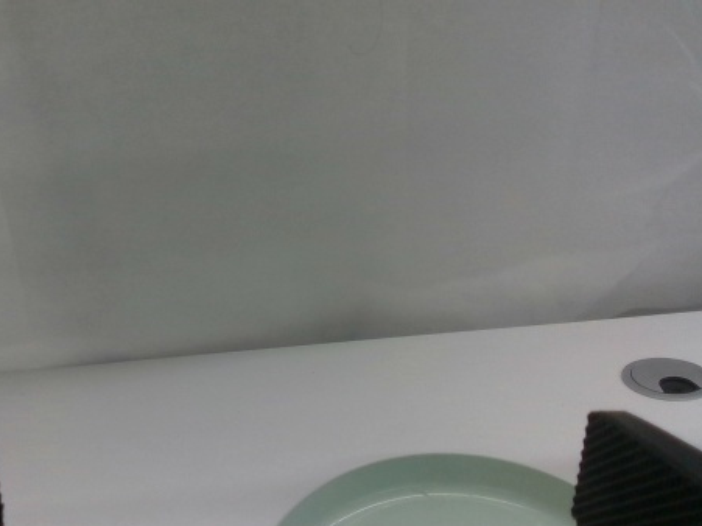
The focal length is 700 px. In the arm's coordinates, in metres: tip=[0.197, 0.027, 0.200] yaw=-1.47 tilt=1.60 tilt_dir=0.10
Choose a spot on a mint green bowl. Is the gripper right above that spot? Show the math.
Mint green bowl: pixel (436, 506)
Spot straight below the gripper: below the image
Gap right in the image ≈ 0.067 m
Gap up in the image ≈ 0.239 m
Image right, in the arm's axes = (cos(yaw), sin(yaw)) = (cos(-1.47), sin(-1.47)) = (0.101, -0.995)
Image up, in the arm's axes = (-sin(yaw), cos(yaw)) = (0.995, 0.101)
Move = gap right × image right + gap up × image up = 0.067 × (0.101, -0.995) + 0.239 × (0.995, 0.101) = (0.245, -0.043) m
New position = tip + move = (0.197, 0.027) + (0.245, -0.043) = (0.442, -0.016) m
Length of the move = √(0.245² + (-0.043)²) = 0.249 m
Lined up (within 0.02 m)? 0.249 ≥ 0.02, so no
